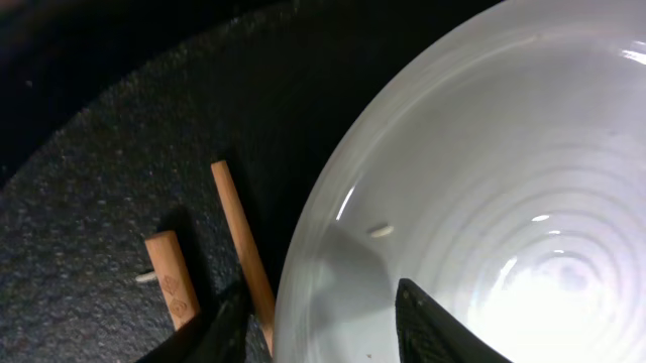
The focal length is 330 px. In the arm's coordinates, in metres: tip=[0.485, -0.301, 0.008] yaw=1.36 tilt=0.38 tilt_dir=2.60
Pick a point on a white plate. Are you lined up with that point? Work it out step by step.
White plate: at (488, 160)
Where the gripper would land: (319, 296)
Offset right in the image ≈ 0.051 m
Offset up in the image ≈ 0.040 m
Image right, in the arm's axes = (cos(yaw), sin(yaw)) = (cos(1.36), sin(1.36)) = (0.209, 0.978)
Image up, in the arm's axes = (-sin(yaw), cos(yaw)) = (-0.978, 0.209)
Move = offset right × image right + offset up × image up = 0.051 × (0.209, 0.978) + 0.040 × (-0.978, 0.209) = (-0.028, 0.058) m
New position = tip + move = (0.485, -0.301) + (-0.028, 0.058) = (0.457, -0.243) m
Length of the move = √((-0.028)² + 0.058²) = 0.064 m
Lined up (within 0.02 m)? 0.064 ≥ 0.02, so no
